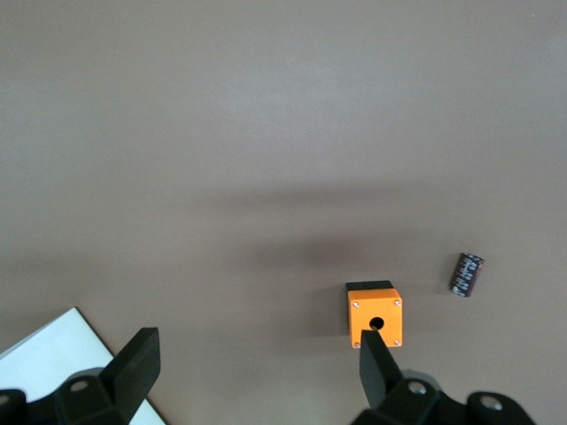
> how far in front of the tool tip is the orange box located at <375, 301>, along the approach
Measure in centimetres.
30.9
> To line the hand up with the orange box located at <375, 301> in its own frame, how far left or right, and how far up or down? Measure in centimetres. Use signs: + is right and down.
14.0, 10.1
